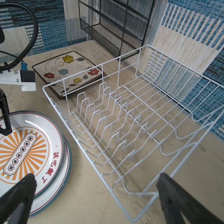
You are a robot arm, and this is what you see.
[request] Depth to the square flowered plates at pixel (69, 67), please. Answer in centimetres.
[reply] About 51.0 cm.
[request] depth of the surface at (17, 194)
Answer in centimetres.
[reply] About 6.9 cm.
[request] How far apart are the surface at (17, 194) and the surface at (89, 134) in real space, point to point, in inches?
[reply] About 12.2 in.
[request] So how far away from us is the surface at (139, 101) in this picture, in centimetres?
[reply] About 49.5 cm.
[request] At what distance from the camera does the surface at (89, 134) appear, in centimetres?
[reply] About 37.8 cm.
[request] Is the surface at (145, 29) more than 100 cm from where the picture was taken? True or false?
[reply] False.
